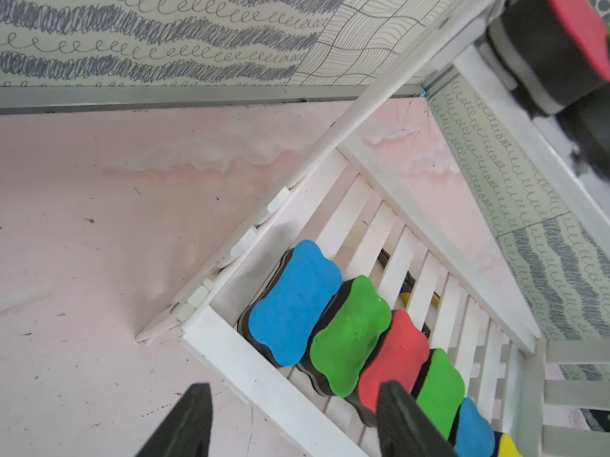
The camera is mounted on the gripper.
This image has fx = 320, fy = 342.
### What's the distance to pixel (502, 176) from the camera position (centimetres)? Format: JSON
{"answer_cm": 66.9}

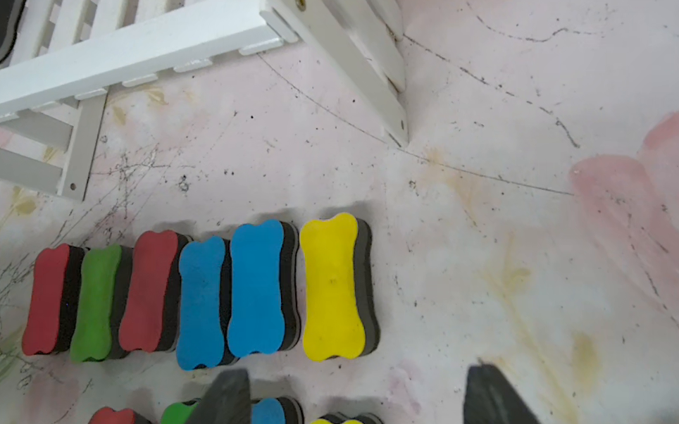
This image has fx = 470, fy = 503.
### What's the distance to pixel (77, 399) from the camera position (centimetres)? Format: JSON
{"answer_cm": 36.4}

